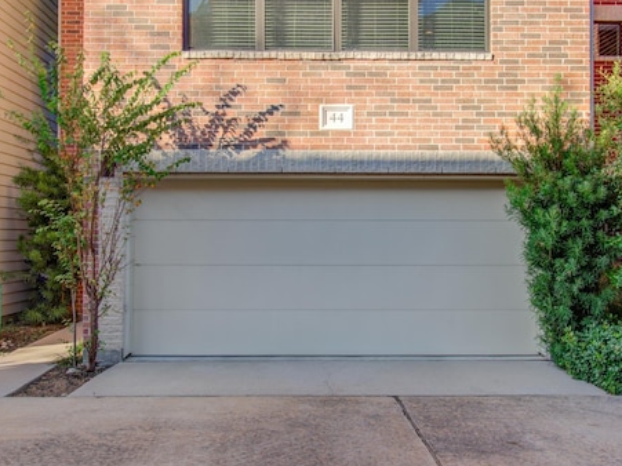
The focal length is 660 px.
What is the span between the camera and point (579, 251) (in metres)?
6.73

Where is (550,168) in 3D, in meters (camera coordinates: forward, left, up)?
(7.04, -2.59, 0.69)

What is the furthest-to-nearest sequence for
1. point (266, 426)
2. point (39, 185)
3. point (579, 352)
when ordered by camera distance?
point (39, 185), point (579, 352), point (266, 426)

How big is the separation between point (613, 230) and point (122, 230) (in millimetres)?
5380

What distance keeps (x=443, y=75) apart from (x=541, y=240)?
220 centimetres

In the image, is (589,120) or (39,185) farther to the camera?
(39,185)

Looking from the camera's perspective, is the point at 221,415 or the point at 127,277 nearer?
the point at 221,415

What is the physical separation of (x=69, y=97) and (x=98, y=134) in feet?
1.61

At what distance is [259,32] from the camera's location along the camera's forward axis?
25.0 ft

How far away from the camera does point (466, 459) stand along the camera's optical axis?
14.6 feet

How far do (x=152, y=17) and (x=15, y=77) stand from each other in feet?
14.8

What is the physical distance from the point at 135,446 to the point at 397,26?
541cm

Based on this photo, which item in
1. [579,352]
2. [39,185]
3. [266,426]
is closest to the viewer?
[266,426]

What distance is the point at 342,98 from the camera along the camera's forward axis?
7.49m

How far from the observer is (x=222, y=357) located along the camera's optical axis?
7.64 m

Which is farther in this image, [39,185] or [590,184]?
[39,185]

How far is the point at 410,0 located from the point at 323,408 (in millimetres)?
4809

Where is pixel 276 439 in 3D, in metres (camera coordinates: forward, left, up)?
(4.88, 0.25, -1.52)

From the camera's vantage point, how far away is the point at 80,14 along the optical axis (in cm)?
961

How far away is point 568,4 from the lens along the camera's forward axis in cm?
755

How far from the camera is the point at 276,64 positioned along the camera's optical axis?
749cm

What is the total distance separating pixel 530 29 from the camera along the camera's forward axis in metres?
7.53

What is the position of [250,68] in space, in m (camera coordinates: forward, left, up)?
(7.48, 0.69, 1.88)
